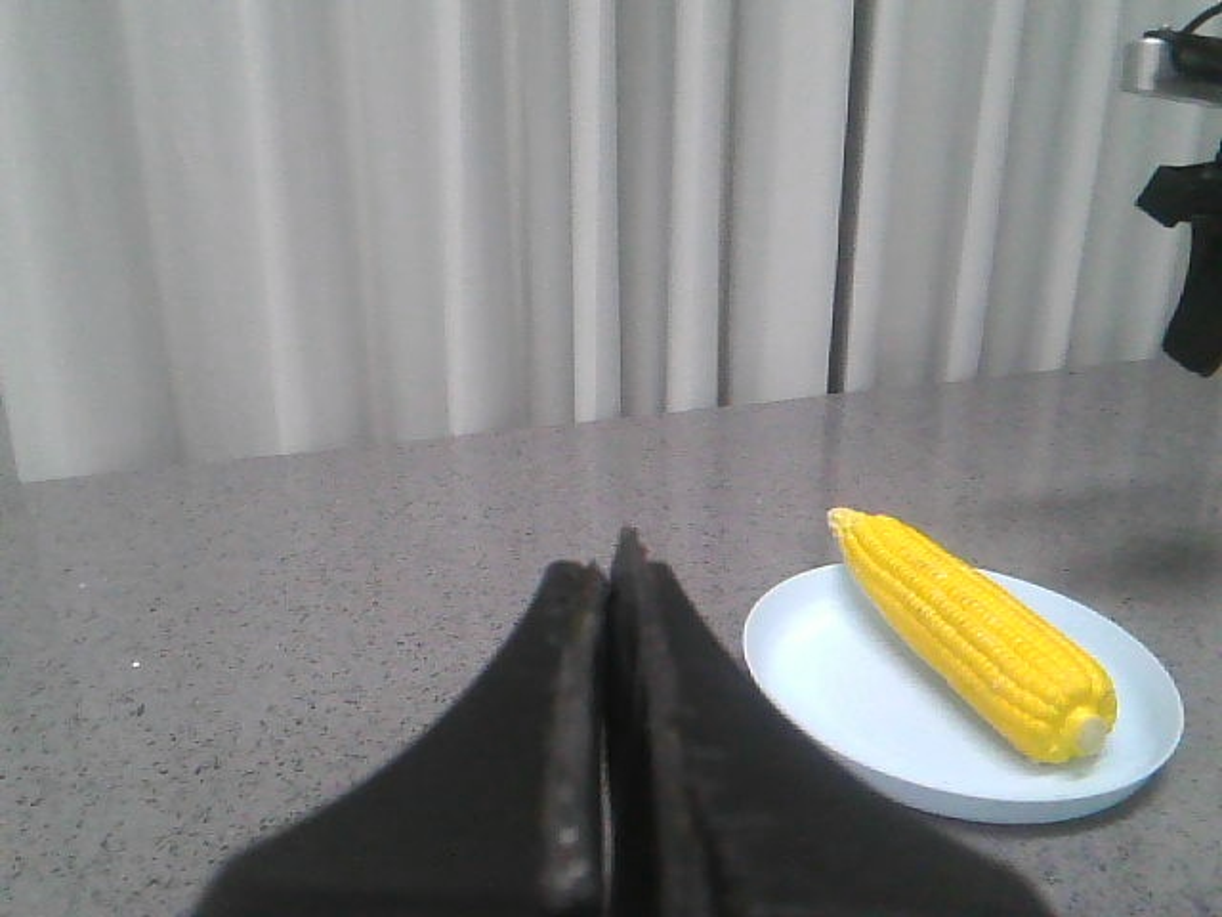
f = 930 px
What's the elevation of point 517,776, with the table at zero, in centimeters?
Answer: 21.6 centimetres.
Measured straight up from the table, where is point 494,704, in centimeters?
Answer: 21.3 centimetres.
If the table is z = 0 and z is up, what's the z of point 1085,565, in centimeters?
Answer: 0.0 centimetres.
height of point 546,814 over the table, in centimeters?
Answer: 21.7 centimetres.
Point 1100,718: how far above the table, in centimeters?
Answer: 2.9 centimetres.
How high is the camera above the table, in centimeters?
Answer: 26.0 centimetres.
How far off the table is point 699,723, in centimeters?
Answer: 21.3 centimetres.
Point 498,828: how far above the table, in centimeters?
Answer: 21.8 centimetres.
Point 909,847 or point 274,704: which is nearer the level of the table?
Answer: Point 274,704.
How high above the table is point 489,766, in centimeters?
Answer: 21.5 centimetres.
